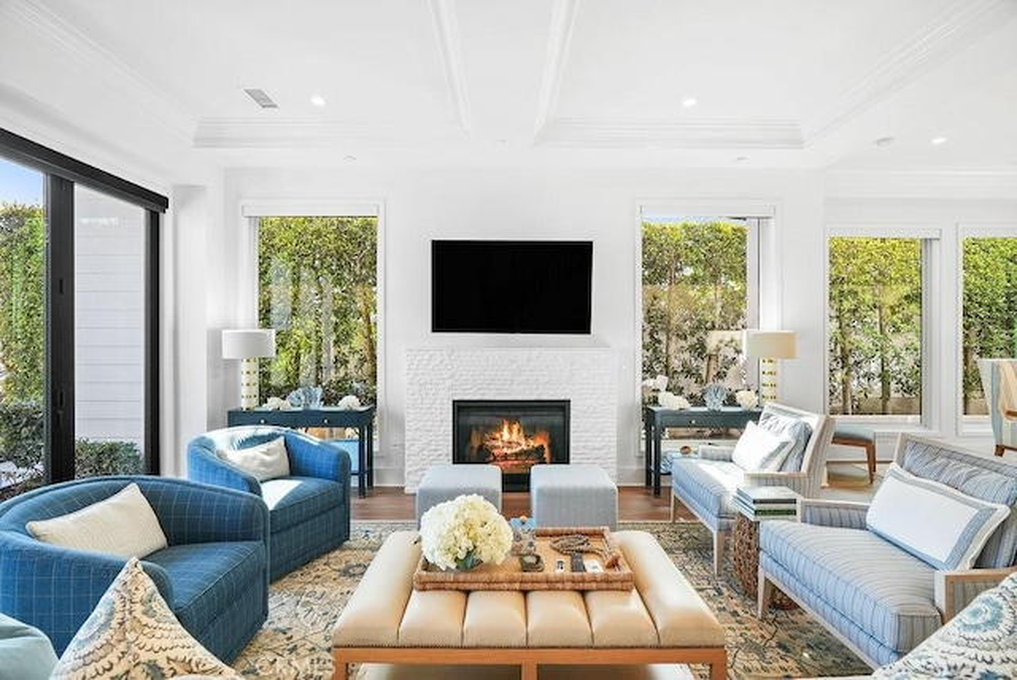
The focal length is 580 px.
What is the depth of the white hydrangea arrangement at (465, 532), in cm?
219.9
